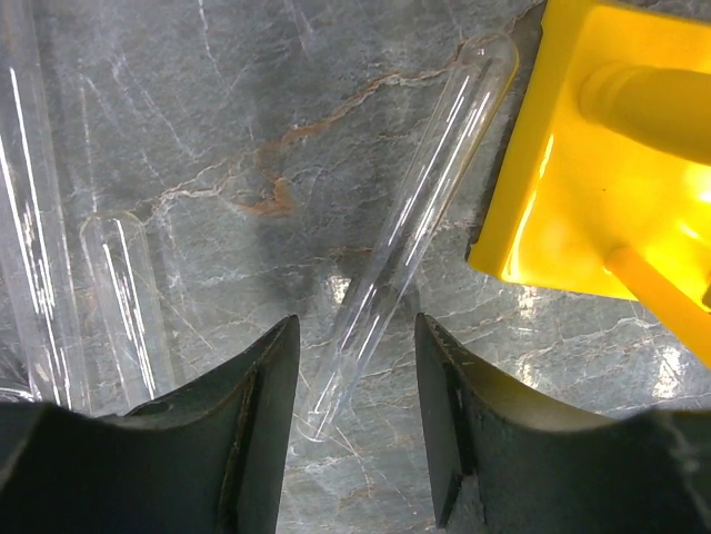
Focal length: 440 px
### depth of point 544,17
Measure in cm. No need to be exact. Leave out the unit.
11

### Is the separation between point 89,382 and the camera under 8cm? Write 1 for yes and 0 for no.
0

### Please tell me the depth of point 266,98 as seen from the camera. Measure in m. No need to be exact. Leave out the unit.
0.12

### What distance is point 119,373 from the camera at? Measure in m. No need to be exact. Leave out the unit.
0.17

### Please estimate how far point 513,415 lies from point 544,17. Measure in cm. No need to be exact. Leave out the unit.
10

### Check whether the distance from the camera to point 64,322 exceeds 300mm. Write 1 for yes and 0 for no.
0

